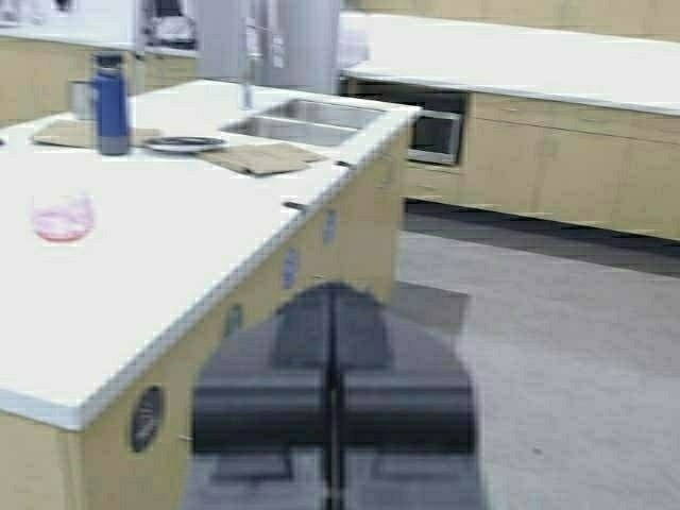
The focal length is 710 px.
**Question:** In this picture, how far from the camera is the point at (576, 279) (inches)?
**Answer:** The depth is 132.2 in.

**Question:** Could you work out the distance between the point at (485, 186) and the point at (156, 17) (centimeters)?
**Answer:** My estimate is 212.9 cm.

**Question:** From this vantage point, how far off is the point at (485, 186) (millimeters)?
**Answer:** Estimated at 3890 mm.

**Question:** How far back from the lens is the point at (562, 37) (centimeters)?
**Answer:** The depth is 373.1 cm.

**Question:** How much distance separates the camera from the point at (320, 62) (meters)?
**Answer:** The point at (320, 62) sits about 3.600 m away.

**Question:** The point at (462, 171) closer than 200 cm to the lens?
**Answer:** No

